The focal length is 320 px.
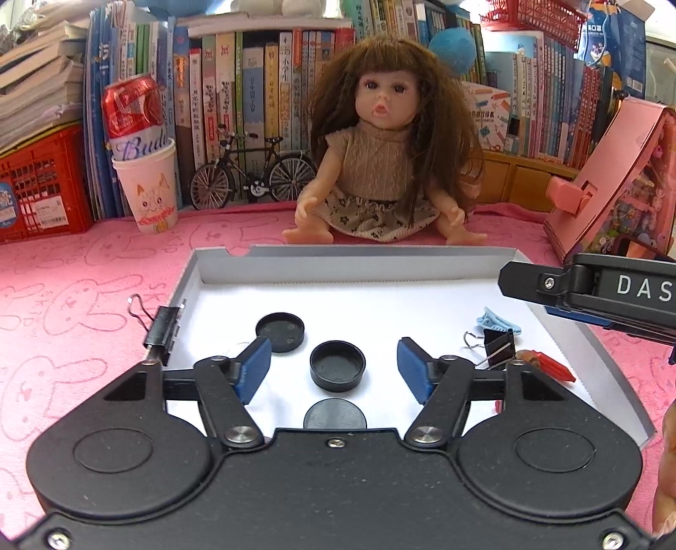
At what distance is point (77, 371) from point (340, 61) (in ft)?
1.194

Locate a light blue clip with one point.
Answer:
(497, 323)

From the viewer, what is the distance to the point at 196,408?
0.152 m

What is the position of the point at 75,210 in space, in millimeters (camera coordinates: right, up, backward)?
(-347, 75, -309)

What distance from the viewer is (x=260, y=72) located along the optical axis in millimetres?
347

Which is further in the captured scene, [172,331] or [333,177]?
[333,177]

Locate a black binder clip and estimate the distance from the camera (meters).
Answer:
(499, 347), 0.182 meters

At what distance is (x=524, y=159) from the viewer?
0.420 metres

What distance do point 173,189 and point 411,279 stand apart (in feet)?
0.925

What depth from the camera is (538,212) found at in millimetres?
447

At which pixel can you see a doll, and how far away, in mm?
[380,169], 326 mm

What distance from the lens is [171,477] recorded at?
0.137 feet

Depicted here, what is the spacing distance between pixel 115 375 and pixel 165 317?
0.063 m

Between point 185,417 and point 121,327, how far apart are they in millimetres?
109

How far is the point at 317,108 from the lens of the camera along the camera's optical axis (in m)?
0.314

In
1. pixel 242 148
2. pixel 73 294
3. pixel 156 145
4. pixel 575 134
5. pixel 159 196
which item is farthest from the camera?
pixel 575 134

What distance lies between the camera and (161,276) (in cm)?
26.3

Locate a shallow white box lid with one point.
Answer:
(338,265)

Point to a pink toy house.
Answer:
(621, 178)

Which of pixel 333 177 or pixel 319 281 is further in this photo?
pixel 333 177

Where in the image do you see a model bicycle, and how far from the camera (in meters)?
(254,174), 0.389 meters

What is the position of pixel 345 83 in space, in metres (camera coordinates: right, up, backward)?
(0.010, 0.185, -0.283)

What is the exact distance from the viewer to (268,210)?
1.267 feet
